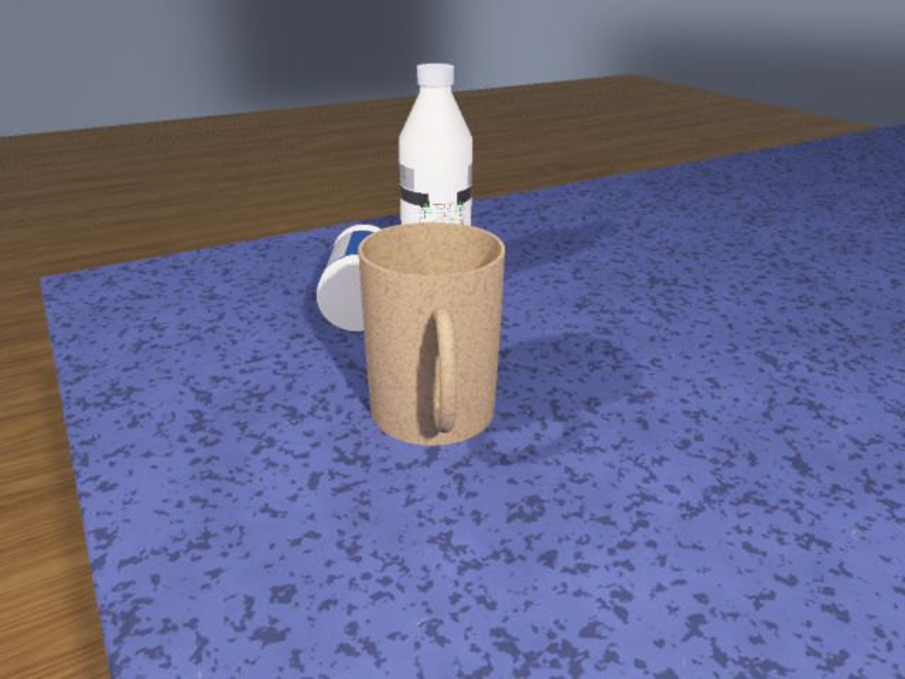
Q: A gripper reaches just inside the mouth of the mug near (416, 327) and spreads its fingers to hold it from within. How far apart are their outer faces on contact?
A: 8.5 centimeters
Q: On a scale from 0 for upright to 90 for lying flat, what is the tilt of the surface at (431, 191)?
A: 0 degrees
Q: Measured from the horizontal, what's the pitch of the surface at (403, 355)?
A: 89 degrees
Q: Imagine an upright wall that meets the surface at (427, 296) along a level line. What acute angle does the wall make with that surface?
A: 0 degrees
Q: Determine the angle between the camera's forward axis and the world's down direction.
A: 61 degrees
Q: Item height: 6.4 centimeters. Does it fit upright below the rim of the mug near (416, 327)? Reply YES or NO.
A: YES
